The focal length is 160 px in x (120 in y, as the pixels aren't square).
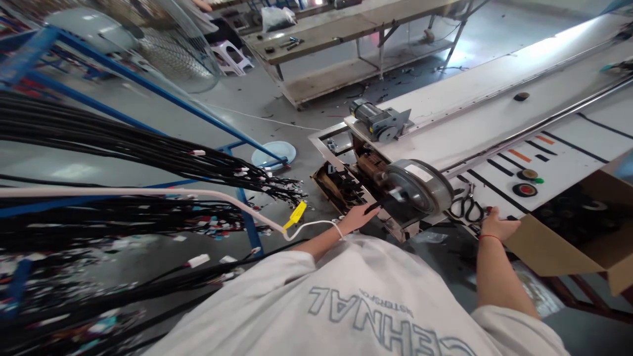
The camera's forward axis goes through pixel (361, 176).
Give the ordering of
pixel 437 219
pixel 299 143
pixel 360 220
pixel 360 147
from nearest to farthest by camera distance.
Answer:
1. pixel 360 220
2. pixel 437 219
3. pixel 360 147
4. pixel 299 143

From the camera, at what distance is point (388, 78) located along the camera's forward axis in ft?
6.829

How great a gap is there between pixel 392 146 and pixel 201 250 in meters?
2.219

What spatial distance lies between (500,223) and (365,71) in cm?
247.2

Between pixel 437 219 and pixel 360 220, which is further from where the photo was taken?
pixel 437 219

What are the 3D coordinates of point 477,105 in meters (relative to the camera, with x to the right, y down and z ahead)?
(0.520, -0.420, 0.700)

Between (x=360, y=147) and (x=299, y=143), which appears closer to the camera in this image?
(x=360, y=147)

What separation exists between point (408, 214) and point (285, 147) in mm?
1580

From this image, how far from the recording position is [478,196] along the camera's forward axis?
0.530 metres

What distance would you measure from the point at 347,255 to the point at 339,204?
68.6cm

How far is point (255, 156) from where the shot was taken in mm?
1809

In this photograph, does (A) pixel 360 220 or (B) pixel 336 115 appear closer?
(A) pixel 360 220

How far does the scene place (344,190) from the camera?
111.6 centimetres

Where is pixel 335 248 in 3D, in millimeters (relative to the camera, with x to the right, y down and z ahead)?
(-70, 254, 417)

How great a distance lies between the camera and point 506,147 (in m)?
0.609

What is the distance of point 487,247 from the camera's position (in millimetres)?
393

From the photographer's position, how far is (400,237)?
49.8 centimetres

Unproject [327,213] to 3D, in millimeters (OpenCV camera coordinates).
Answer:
(-295, 426, 1367)

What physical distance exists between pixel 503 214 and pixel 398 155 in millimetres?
431

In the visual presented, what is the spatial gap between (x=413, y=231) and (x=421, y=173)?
279 mm

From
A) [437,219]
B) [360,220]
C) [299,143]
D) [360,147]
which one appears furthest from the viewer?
[299,143]

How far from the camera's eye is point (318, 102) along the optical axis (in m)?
1.992

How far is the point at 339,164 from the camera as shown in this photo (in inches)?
25.20
